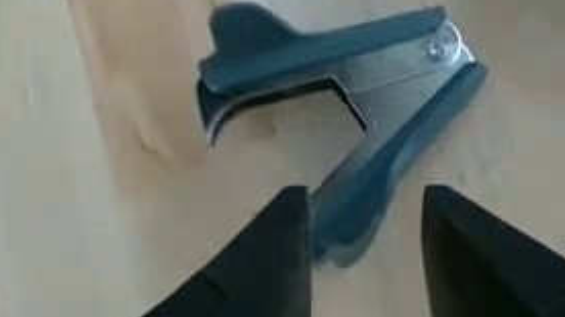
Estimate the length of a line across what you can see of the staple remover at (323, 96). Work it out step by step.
Physical span ≈ 5.3 cm
Opposite edges: (211, 17), (415, 161)
Span in the image = √((415 - 211)² + (161 - 17)²) = 250 px
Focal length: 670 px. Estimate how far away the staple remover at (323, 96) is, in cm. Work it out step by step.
Distance = focal length · physical span / span in the image = 670 · 5.3 / 250 = 14.2 cm
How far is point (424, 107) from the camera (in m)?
0.133
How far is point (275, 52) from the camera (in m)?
0.138
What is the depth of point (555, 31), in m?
0.137
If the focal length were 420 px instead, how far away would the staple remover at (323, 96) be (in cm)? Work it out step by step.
Distance = focal length · physical span / span in the image = 420 · 5.3 / 250 = 8.9 cm
